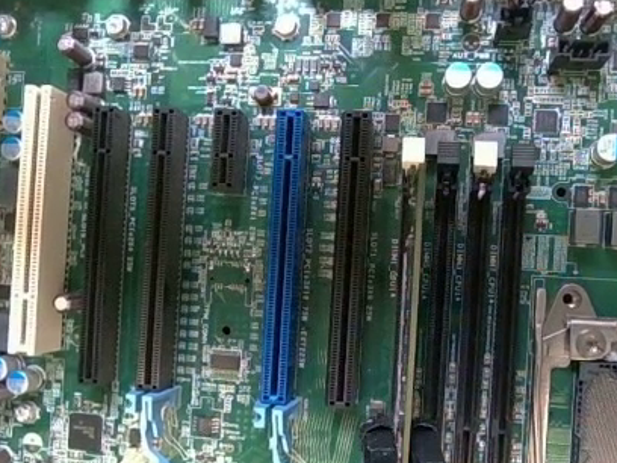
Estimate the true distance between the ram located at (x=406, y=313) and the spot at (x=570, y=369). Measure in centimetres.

It's about 5.2 cm.

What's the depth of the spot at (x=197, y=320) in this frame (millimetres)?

The camera is 196 mm from the spot at (x=197, y=320).

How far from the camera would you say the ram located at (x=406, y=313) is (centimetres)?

About 18.1 cm.

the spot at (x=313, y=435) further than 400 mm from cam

No

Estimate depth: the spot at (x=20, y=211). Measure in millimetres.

I'd estimate 194 mm.

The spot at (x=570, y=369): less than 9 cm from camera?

No

